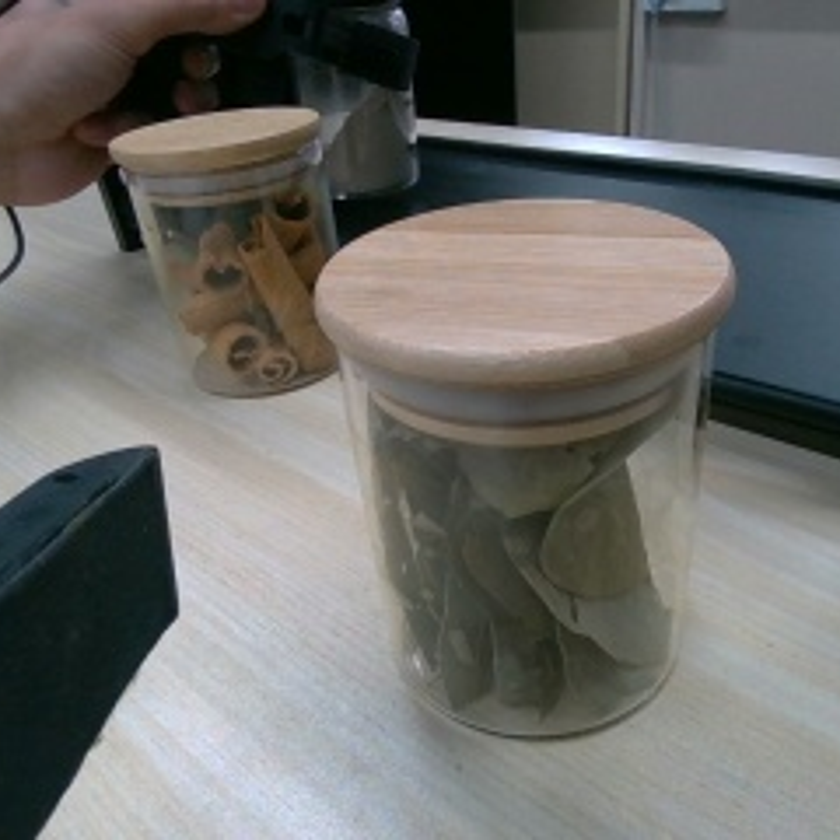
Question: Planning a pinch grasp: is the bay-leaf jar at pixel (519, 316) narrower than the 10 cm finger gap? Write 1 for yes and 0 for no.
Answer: 1

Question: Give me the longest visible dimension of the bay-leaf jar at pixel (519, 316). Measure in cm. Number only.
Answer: 10

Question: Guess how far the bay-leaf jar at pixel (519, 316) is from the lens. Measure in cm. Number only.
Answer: 11

